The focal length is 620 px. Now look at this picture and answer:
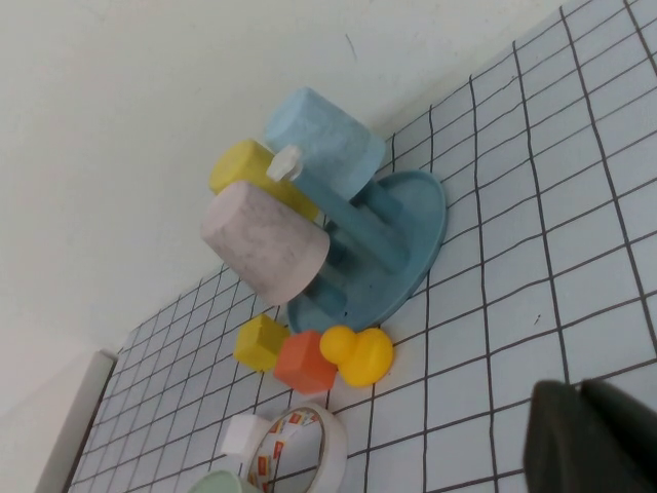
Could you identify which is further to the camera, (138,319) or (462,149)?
(138,319)

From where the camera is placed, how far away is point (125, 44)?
1.732 feet

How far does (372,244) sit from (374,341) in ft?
0.231

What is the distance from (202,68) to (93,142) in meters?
0.142

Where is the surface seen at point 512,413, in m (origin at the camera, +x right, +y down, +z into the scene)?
(0.100, 0.083, 0.323)

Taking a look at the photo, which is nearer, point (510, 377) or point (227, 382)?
point (510, 377)

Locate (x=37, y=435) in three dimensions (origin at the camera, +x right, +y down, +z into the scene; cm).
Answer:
(-38.8, 25.0, 85.9)

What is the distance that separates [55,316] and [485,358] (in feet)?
2.051

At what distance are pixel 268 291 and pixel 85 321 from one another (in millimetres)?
461

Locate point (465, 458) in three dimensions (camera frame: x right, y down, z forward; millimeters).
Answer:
(76, 108, 328)

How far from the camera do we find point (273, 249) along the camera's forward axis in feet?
1.376

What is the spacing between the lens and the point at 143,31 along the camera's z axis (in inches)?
20.43

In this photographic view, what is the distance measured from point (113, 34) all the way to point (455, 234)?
32.8 centimetres

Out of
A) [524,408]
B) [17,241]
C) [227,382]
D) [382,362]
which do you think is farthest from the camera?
[17,241]

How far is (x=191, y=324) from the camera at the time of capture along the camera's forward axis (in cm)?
68.9

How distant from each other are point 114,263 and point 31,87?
0.231 m

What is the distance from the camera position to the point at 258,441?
458 mm

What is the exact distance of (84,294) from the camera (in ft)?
2.526

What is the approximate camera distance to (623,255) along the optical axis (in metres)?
0.329

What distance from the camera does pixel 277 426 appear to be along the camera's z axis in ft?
1.458

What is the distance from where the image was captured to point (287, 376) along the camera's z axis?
0.446 meters

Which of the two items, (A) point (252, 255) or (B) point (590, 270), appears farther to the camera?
(A) point (252, 255)

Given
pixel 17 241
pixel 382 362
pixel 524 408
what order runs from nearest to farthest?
pixel 524 408 → pixel 382 362 → pixel 17 241
